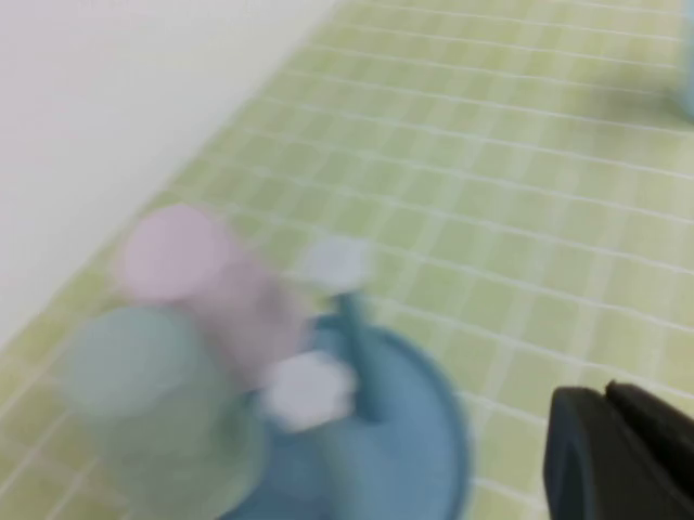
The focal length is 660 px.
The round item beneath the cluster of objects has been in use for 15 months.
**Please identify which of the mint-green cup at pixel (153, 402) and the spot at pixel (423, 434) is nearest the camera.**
the mint-green cup

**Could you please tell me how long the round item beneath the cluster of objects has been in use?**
15 months

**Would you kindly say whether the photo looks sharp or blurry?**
The photo looks blurry, with soft edges on most of the objects.

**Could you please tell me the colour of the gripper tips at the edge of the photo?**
The gripper tips are black.

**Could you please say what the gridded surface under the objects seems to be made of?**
It seems to be made of fabric or a similar sheet material, such as a tablecloth, though the blur makes it hard to be certain.

